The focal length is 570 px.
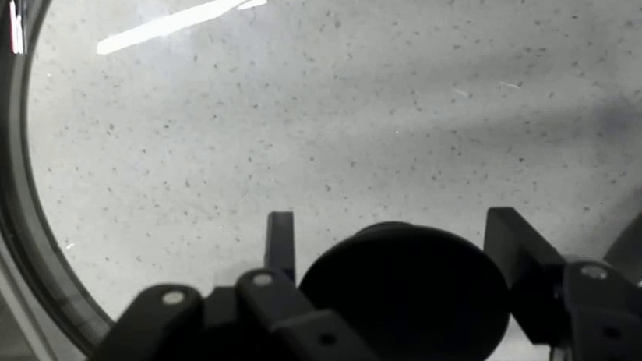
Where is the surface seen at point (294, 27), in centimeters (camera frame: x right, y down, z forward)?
(-1.3, -7.4, 27.7)

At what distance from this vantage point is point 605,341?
0.09 meters

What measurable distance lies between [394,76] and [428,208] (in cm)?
8.2

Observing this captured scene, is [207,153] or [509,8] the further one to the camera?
[207,153]

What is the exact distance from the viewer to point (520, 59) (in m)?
0.28

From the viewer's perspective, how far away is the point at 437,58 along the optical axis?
0.28m

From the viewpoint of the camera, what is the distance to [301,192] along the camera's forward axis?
324 mm

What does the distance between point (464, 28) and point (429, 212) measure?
105 millimetres

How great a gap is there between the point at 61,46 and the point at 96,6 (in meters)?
0.03

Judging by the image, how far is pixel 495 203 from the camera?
32.3cm

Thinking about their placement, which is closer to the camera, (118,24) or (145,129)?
(118,24)

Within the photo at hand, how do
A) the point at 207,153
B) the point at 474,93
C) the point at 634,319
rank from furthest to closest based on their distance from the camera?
1. the point at 207,153
2. the point at 474,93
3. the point at 634,319

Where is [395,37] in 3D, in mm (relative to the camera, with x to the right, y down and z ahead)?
(36, -69, 278)

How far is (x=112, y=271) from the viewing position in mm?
361

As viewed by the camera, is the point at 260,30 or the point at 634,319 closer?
the point at 634,319

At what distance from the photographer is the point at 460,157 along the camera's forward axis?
1.015ft

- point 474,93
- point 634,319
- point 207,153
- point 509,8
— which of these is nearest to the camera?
point 634,319

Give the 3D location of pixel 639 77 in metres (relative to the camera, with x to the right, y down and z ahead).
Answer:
(0.153, -0.050, 0.284)

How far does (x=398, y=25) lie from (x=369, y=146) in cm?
6.6

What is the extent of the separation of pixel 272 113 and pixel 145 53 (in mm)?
72

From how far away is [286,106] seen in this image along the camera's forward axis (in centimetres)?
29.8

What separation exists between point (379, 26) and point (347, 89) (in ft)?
0.12

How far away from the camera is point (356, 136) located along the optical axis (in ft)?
1.00
